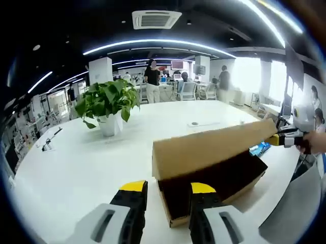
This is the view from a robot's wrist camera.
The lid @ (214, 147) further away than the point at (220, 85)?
nope
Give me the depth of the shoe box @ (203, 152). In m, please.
0.119 m
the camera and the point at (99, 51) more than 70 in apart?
yep
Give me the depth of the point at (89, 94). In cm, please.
38.5 cm
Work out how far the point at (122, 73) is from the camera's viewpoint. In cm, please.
507.1 cm
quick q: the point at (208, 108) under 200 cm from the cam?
yep
